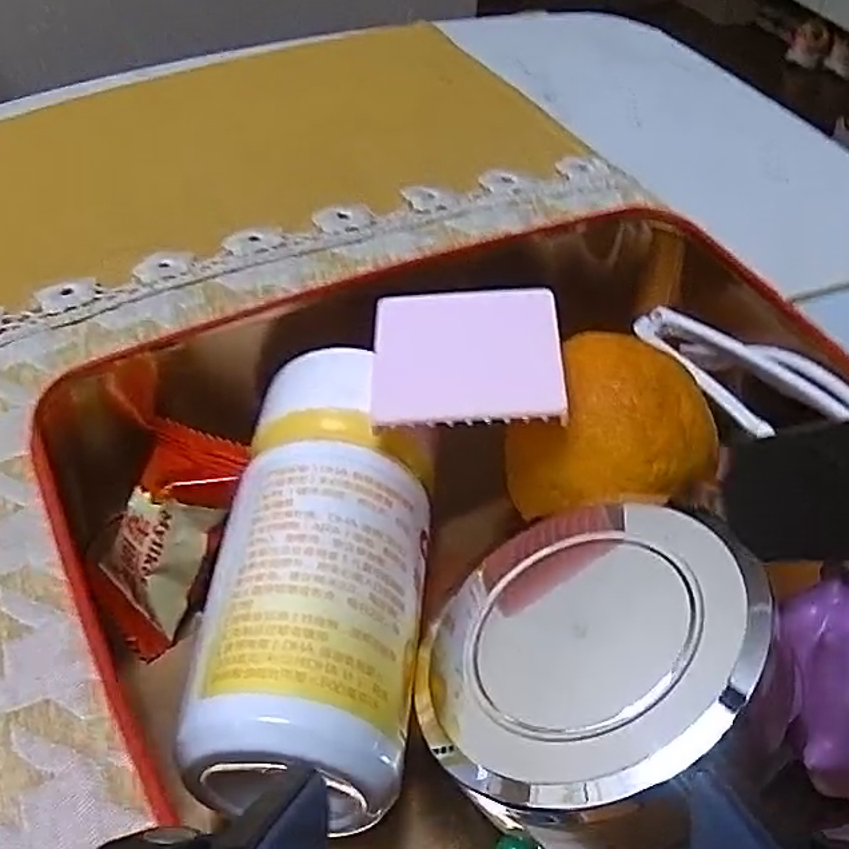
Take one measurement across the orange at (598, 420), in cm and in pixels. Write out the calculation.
Actual size ≈ 4.9 cm
Endpoints: (507, 431), (711, 408)
Apparent size = sqrt((711 - 507)^2 + (431 - 408)^2) = 205 px
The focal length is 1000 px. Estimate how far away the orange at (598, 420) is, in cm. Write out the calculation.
Depth = focal length * actual size / apparent size = 1000 * 4.9 / 205 = 23.9 cm
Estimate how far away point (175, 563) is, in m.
0.23
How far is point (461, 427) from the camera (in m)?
0.24
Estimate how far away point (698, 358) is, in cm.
25.9
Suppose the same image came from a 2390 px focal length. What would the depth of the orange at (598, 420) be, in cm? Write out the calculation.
Depth = focal length * actual size / apparent size = 2390 * 4.9 / 205 = 57.1 cm
